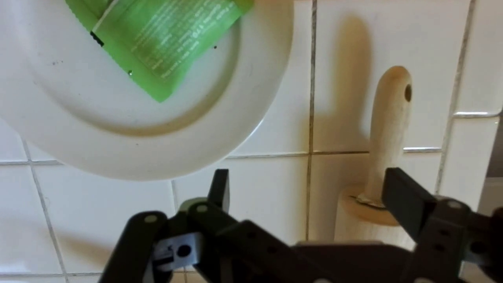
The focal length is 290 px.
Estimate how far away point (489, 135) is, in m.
0.22
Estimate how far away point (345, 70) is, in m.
0.21
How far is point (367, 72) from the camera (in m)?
0.21
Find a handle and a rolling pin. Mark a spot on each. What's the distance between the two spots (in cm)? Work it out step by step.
Handle: at (393, 92), depth ≈ 17.7 cm
Rolling pin: at (366, 222), depth ≈ 19.7 cm
Gap across the image ≈ 8.6 cm
Depth gap = 19.7 - 17.7 = 2.0 cm
Distance = sqrt(gap across the image^2 + depth gap^2) = sqrt(8.6^2 + 2.0^2) = 8.8 cm
